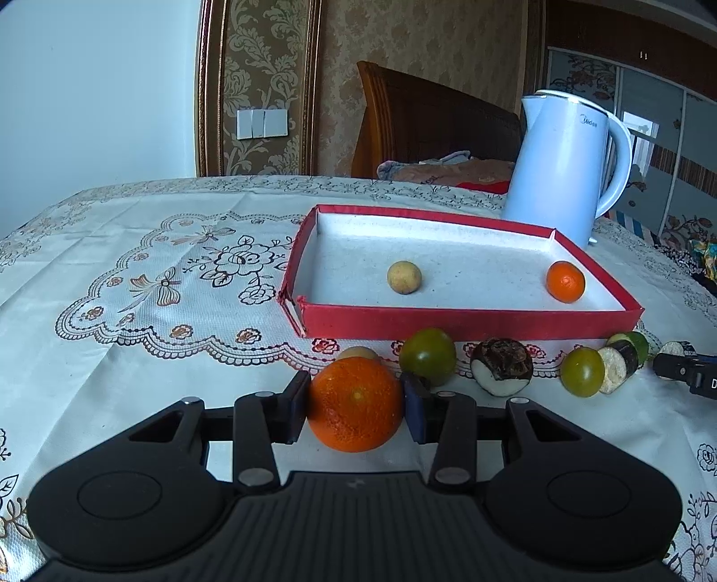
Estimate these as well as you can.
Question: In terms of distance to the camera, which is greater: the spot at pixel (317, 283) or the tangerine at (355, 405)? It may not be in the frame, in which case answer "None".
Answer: the spot at pixel (317, 283)

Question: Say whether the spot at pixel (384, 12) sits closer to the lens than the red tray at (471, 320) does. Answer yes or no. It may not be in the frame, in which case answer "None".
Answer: no

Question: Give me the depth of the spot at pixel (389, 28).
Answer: approx. 41.9 inches

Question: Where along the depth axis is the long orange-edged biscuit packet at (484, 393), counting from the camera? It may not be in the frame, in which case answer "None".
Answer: None

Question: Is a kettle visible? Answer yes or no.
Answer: yes

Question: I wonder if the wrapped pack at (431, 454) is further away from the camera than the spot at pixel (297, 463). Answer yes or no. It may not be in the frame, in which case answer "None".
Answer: None

